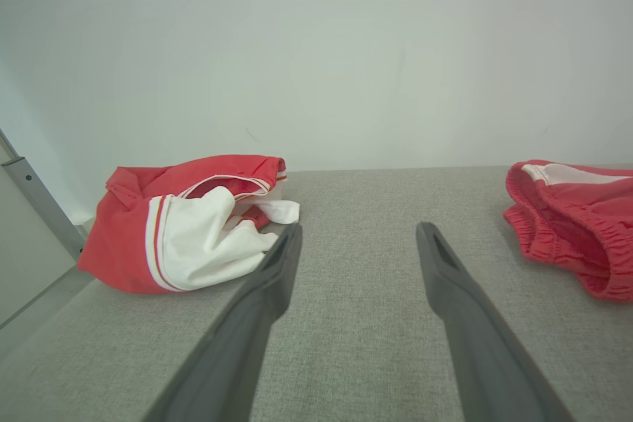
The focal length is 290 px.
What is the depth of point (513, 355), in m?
0.061
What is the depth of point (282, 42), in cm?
50.1
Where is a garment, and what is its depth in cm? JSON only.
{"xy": [174, 239], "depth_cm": 22.2}
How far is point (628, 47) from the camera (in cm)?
43.3
